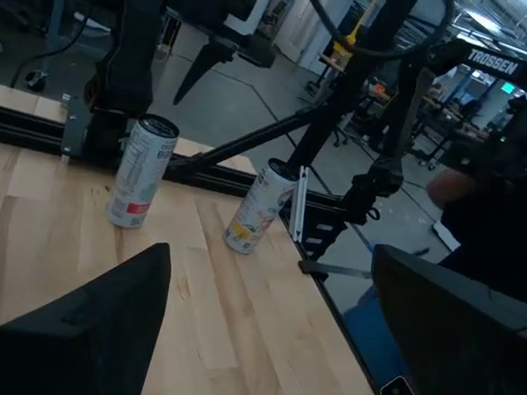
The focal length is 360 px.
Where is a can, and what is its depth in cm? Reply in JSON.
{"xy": [152, 142], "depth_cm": 43.0}
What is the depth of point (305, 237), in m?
0.853
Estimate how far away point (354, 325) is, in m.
0.616
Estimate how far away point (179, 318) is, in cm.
42.9
